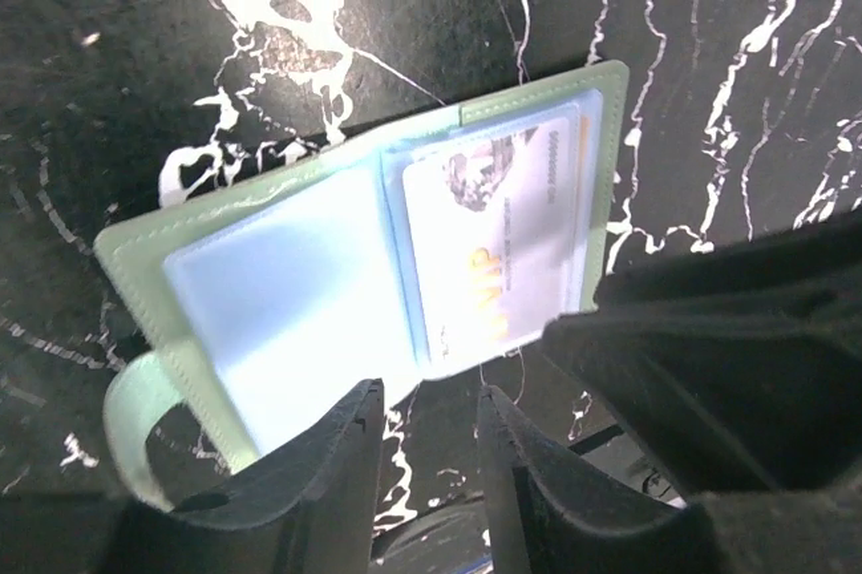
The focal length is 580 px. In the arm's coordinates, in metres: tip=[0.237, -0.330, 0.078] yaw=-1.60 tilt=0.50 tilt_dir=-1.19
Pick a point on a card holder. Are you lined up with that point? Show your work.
Card holder: at (291, 279)
Where the gripper would land: (365, 300)
Error right in the picture ≈ -0.021 m
Error up in the picture ≈ 0.014 m
Picture right, in the arm's axes = (cos(yaw), sin(yaw)) = (cos(-1.60), sin(-1.60)) = (-0.029, -1.000)
Picture up, in the arm's axes = (-sin(yaw), cos(yaw)) = (1.000, -0.029)
Move = error right × picture right + error up × picture up = -0.021 × (-0.029, -1.000) + 0.014 × (1.000, -0.029) = (0.015, 0.021) m
New position = tip + move = (0.237, -0.330) + (0.015, 0.021) = (0.252, -0.309) m
Distance to move = √(0.015² + 0.021²) = 0.026 m
Lined up (within 0.02 m)? 0.026 ≥ 0.02, so no
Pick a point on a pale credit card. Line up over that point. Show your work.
Pale credit card: at (490, 185)
Where the gripper would land: (365, 300)
Error right in the picture ≈ 0.041 m
Error up in the picture ≈ 0.032 m
Picture right, in the arm's axes = (cos(yaw), sin(yaw)) = (cos(-1.60), sin(-1.60)) = (-0.029, -1.000)
Picture up, in the arm's axes = (-sin(yaw), cos(yaw)) = (1.000, -0.029)
Move = error right × picture right + error up × picture up = 0.041 × (-0.029, -1.000) + 0.032 × (1.000, -0.029) = (0.031, -0.042) m
New position = tip + move = (0.237, -0.330) + (0.031, -0.042) = (0.268, -0.372) m
Distance to move = √(0.031² + (-0.042)²) = 0.052 m
Lined up to begin with (within 0.02 m)? 0.052 ≥ 0.02, so no
